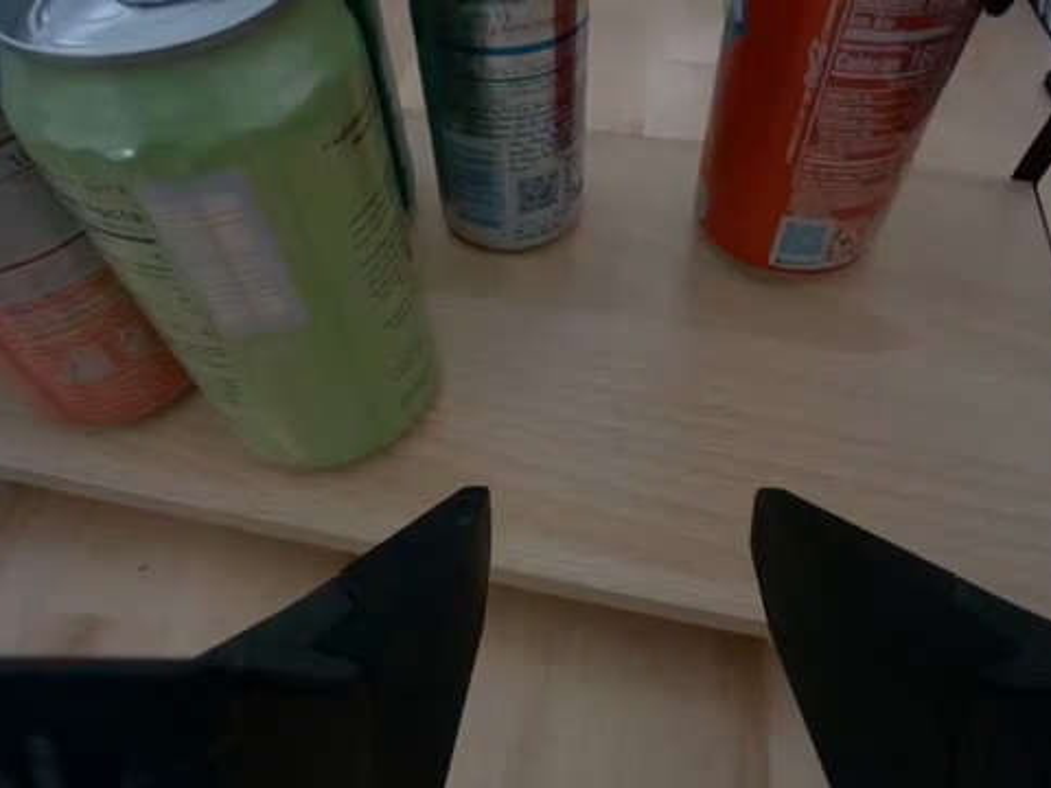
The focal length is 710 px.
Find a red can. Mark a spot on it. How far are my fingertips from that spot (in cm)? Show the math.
Where the fingertips would meet: at (629, 525), depth ≈ 11.0 cm
Red can: at (833, 64), depth ≈ 18.6 cm
Forward = object depth - fingertip depth = 18.6 - 11.0 = 7.6 cm
Right of the fingertips ≈ 6.1 cm
Down from the fingertips ≈ -10.8 cm
Total distance = √(forward² + right² + down²) = √(7.6² + 6.1² + (-10.8)²) = 14.5 cm
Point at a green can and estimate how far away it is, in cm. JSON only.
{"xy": [195, 110], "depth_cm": 11.9}
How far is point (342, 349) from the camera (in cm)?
17.3
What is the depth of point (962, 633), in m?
0.063
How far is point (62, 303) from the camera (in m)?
0.171
